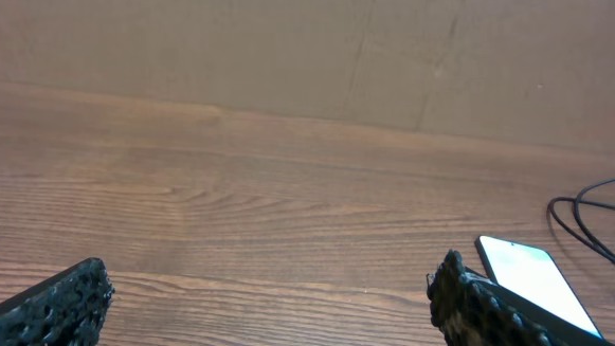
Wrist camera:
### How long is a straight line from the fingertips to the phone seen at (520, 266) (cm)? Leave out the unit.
36.7

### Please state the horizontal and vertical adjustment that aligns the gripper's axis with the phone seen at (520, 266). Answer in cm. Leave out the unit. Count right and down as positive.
(25.0, 18.4)

